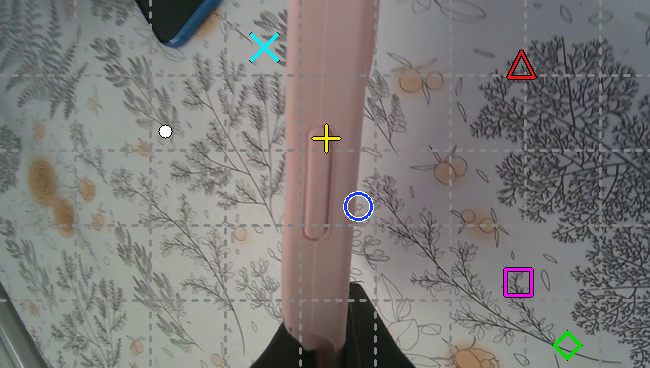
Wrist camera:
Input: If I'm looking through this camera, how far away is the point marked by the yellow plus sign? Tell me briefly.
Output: Somewhere near 5.5 centimeters.
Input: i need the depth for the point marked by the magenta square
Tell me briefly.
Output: Estimated at 14.7 centimeters.
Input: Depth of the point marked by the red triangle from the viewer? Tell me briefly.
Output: The depth is 14.1 centimeters.
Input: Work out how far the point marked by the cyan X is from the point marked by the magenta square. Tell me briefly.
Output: I'd say 17.7 centimeters.
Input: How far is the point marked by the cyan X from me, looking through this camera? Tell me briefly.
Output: Somewhere near 18.7 centimeters.
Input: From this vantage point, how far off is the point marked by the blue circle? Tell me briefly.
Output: It's about 17.3 centimeters away.
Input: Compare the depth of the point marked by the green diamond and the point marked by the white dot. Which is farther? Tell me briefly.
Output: The point marked by the white dot is farther.
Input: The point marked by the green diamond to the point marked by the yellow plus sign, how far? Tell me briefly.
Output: 15.6 centimeters or so.
